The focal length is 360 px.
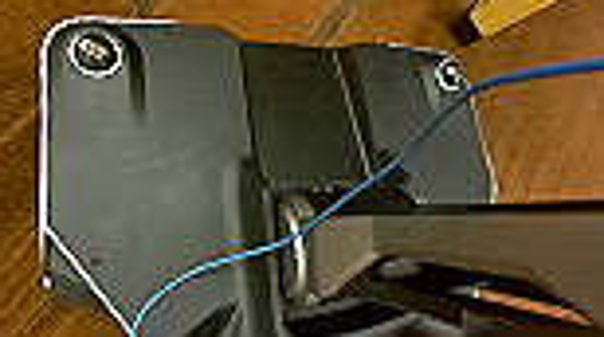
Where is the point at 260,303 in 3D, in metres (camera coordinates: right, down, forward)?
(-0.045, 0.147, 0.386)

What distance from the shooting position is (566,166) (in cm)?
123.7

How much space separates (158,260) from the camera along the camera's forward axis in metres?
0.382

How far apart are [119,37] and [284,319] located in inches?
14.99

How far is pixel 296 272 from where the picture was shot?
354 mm

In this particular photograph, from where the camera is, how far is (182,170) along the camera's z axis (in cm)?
41.3

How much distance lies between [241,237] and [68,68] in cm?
26.9

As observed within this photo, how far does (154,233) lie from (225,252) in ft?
0.263

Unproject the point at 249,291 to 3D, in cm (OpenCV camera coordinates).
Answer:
(-5.9, 13.7, 39.2)

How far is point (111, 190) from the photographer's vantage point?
15.07 inches

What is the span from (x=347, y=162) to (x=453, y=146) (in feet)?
0.660

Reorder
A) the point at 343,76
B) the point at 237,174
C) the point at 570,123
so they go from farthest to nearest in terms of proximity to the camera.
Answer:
1. the point at 570,123
2. the point at 343,76
3. the point at 237,174

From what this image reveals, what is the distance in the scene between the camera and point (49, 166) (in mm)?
365

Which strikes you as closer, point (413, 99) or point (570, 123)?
point (413, 99)

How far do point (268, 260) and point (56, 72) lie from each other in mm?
310

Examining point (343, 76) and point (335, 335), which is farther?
point (343, 76)

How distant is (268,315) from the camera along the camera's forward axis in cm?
38.2

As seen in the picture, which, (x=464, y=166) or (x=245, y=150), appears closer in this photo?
(x=245, y=150)

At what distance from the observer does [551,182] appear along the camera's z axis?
117.0cm

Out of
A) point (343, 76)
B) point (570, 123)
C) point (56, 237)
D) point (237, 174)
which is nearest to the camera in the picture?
point (56, 237)

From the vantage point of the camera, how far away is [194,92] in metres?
0.441

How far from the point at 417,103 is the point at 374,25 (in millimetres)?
434

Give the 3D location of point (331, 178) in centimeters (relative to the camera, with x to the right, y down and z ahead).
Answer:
(4.3, 1.4, 52.1)
